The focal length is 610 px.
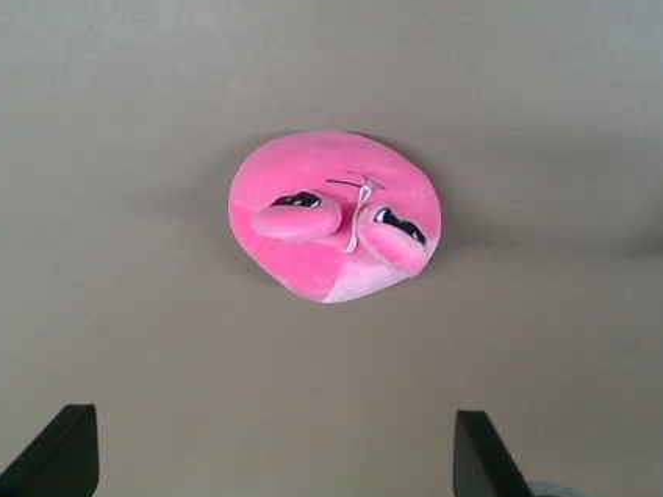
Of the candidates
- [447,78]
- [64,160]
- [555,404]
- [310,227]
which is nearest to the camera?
[310,227]

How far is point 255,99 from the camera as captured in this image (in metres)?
0.560

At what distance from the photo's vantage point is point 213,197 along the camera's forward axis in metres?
0.590

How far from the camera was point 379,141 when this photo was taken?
1.860 ft

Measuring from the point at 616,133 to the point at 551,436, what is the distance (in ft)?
1.042

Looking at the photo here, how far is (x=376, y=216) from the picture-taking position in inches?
16.94

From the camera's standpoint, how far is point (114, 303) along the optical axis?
62.8 centimetres

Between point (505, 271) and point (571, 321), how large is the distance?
0.279 ft

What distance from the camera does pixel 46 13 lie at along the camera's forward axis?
545 mm

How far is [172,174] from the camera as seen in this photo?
58.5 cm

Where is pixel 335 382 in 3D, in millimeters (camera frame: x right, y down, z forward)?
(4, 139, 642)

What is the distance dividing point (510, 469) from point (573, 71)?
1.629ft

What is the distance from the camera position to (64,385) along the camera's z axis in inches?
25.97

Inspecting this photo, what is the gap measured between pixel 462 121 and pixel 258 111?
18.9 centimetres

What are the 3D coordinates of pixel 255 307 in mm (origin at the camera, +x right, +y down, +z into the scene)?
(-78, 59, 622)

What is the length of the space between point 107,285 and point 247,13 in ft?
1.011

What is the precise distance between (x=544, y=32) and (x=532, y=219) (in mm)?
172

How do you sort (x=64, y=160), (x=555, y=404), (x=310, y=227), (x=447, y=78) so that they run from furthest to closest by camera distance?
(x=555, y=404)
(x=64, y=160)
(x=447, y=78)
(x=310, y=227)

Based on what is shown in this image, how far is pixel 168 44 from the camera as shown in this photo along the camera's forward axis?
1.799 ft

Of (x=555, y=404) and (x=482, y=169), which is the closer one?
(x=482, y=169)

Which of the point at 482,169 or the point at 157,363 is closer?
the point at 482,169

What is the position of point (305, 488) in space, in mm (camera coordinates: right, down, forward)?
(-29, 265, 682)

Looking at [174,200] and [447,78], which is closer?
[447,78]
